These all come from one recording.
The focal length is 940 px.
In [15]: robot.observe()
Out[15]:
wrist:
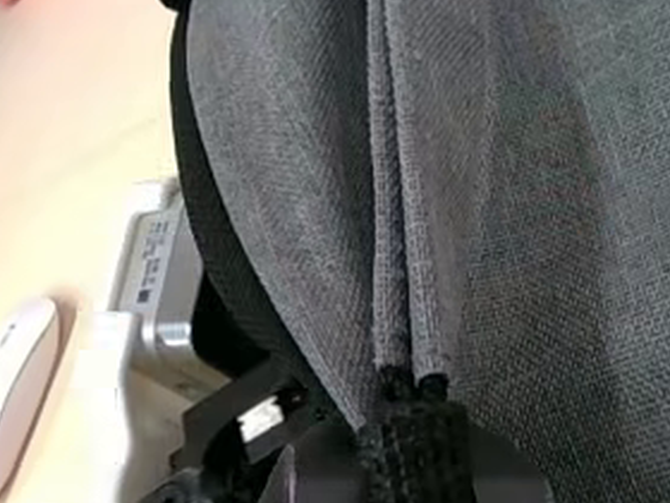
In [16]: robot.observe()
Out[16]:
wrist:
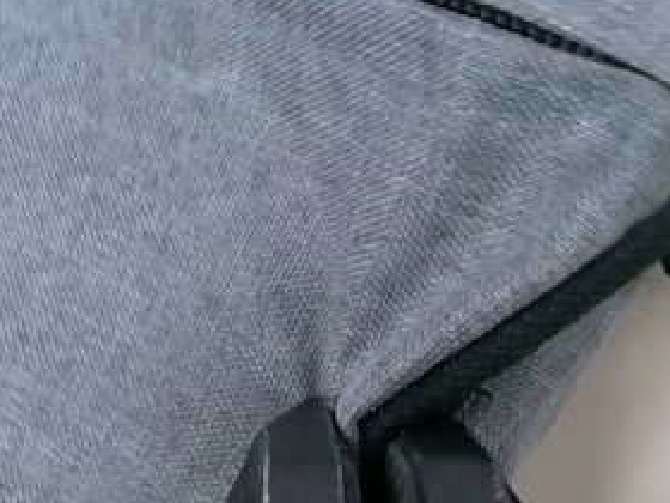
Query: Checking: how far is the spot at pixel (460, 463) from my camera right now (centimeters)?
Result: Approximately 8cm.
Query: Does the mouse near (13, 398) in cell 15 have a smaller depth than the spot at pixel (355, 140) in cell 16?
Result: Nope.
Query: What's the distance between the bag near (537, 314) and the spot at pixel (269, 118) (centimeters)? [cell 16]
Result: Approximately 4cm.
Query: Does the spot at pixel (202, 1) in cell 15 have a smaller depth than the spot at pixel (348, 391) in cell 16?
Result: Nope.
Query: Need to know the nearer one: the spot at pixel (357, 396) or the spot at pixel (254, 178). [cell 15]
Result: The spot at pixel (357, 396).
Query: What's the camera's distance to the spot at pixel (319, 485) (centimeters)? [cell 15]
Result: Approximately 8cm.
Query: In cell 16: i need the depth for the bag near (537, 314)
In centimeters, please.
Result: Approximately 9cm.
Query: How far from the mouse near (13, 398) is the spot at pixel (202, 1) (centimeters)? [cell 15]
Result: Approximately 32cm.
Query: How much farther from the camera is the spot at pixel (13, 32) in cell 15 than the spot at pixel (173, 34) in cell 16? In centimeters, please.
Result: 56cm.
